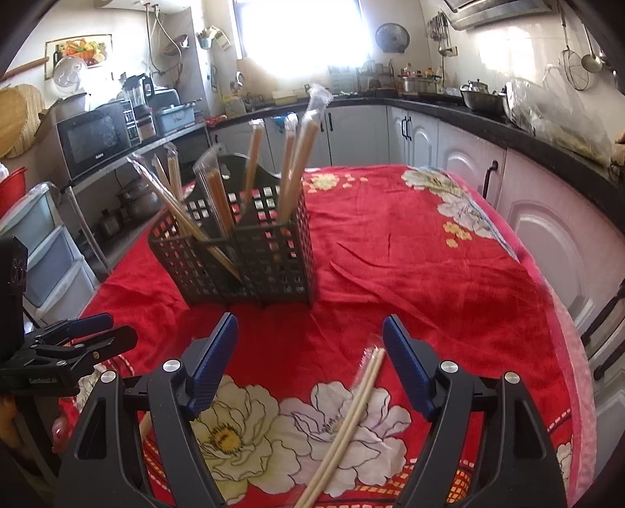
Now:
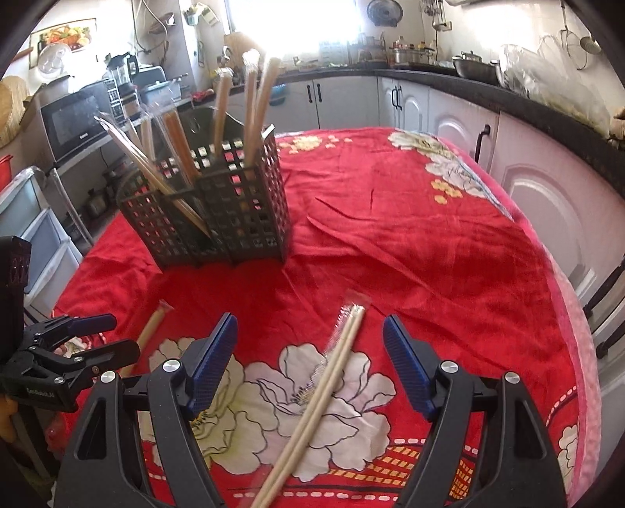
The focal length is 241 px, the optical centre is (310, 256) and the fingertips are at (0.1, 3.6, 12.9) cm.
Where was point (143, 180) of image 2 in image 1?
[172, 220]
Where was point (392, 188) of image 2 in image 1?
[407, 232]
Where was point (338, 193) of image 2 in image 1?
[358, 238]
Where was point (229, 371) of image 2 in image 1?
[264, 405]
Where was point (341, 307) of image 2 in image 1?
[364, 349]
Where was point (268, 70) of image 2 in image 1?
[304, 133]
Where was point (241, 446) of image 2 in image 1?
[277, 470]
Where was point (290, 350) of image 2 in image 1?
[320, 387]
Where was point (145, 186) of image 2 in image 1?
[174, 226]
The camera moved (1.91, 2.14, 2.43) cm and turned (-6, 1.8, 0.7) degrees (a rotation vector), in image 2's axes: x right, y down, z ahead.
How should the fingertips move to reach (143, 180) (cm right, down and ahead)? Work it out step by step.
Match in image 1: (172, 220)
Lens distortion: too large to triangulate
Depth by eye: about 22.7 cm
Right of the camera: about -20.2 cm
Down from the camera: about -9.2 cm
Offset = (right, down, depth) - fingertips = (-20.2, -9.2, 22.7) - (0.1, 3.6, 12.9) = (-20.3, -12.8, 9.8) cm
Is that point where the fingertips would close? no
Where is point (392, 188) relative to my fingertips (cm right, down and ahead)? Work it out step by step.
Match in image 1: (407, 232)
Lens distortion: too large to triangulate
Depth by eye: about 30.4 cm
Right of the camera: about 11.1 cm
Down from the camera: about -9.3 cm
Offset = (right, down, depth) - fingertips = (11.1, -9.3, 30.4) - (0.1, 3.6, 12.9) = (11.0, -12.9, 17.5) cm
Is that point where the fingertips would close? no
